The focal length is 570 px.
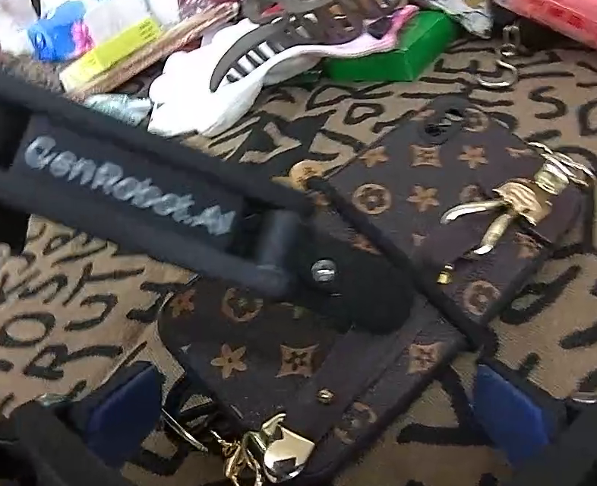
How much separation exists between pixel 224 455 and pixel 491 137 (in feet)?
0.462

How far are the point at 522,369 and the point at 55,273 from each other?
23.2cm

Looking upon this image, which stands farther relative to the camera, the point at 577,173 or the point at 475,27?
the point at 475,27

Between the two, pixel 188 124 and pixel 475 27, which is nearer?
pixel 475 27

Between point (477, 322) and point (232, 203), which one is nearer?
point (232, 203)

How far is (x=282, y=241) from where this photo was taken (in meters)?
0.103

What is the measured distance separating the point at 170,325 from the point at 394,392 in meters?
0.069

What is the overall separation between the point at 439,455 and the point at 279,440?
0.142 feet

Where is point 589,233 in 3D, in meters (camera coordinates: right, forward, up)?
(0.103, 0.183, 0.003)

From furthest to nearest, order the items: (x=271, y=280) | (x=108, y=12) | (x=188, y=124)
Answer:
(x=108, y=12), (x=188, y=124), (x=271, y=280)

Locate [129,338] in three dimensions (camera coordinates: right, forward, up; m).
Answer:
(-0.068, 0.220, -0.039)

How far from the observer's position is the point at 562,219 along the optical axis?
0.574ft

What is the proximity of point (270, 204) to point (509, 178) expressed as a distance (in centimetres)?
11.4

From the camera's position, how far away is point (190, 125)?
0.347 meters

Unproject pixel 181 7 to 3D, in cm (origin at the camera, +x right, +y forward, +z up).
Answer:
(-11.3, 50.3, 22.4)

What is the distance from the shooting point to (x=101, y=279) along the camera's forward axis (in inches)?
10.30

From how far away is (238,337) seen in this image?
16.1cm

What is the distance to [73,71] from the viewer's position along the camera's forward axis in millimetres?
489

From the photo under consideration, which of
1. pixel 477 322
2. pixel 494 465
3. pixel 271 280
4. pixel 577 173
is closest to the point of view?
pixel 271 280

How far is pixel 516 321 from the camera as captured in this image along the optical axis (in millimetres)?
168

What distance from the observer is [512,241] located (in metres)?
0.171

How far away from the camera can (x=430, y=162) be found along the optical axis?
0.623ft

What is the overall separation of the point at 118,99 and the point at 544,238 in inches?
12.44
